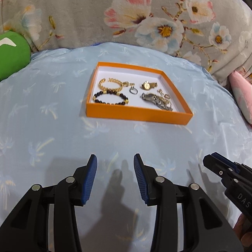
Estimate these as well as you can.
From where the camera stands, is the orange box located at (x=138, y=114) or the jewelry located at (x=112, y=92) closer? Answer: orange box
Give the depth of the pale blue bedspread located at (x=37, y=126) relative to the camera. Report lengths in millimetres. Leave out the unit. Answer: 163
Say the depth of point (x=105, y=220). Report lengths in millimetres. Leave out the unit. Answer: 101
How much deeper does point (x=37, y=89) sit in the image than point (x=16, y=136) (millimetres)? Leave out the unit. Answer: 91
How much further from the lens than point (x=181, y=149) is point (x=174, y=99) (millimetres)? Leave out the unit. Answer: 92
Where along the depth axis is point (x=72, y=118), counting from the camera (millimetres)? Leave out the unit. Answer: 190
